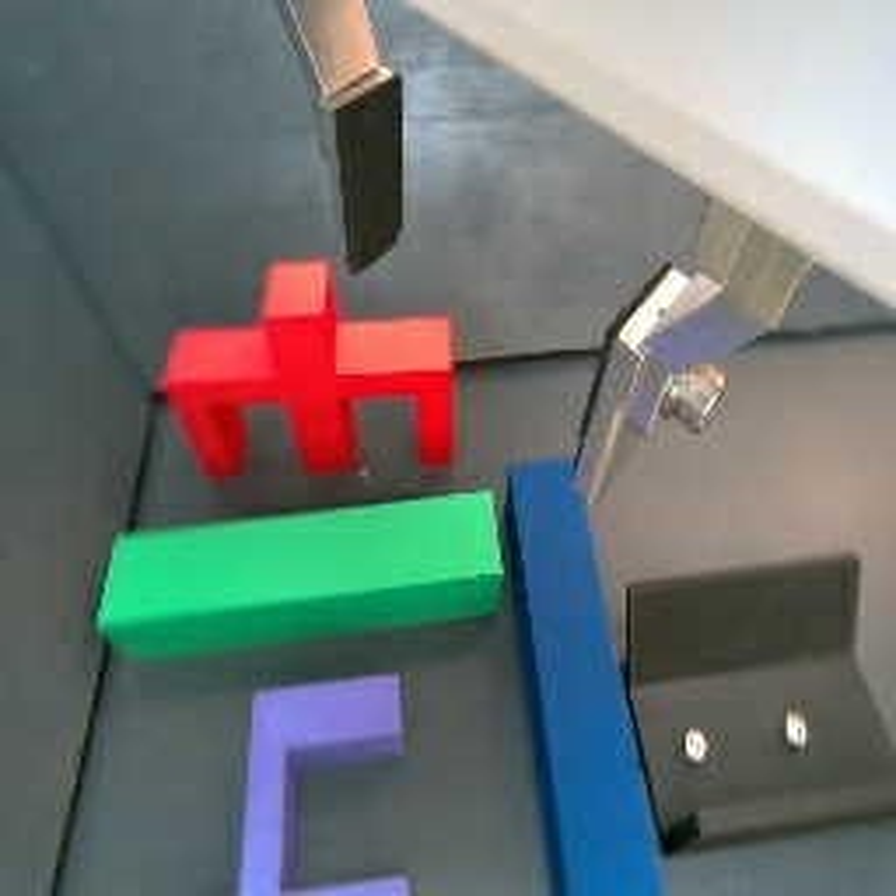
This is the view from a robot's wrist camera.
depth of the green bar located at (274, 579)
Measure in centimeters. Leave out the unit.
27.3
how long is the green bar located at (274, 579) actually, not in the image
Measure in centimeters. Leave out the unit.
19.8
